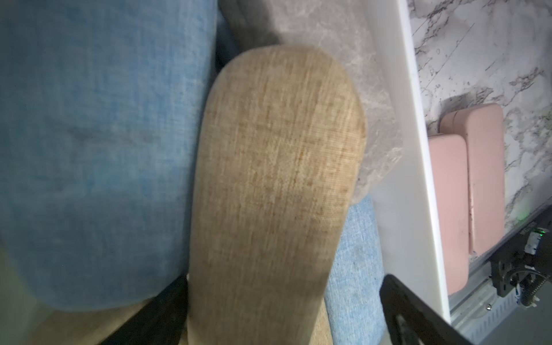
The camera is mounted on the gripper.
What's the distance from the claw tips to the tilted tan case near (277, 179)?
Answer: 54 mm.
